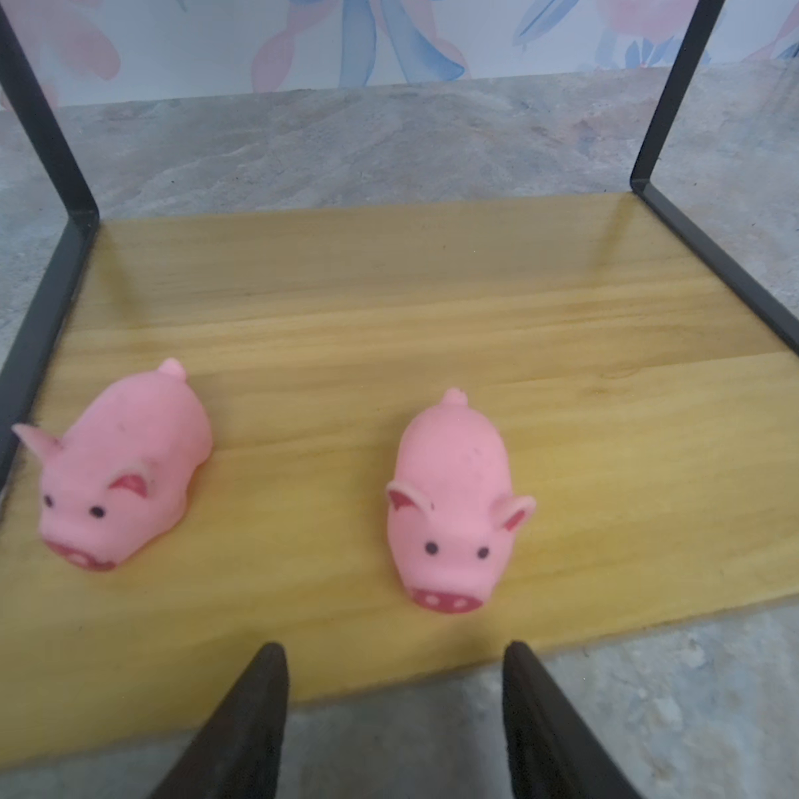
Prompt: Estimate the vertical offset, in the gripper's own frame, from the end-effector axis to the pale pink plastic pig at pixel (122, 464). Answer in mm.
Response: 32 mm up

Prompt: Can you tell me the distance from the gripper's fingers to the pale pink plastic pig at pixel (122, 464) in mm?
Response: approx. 72 mm

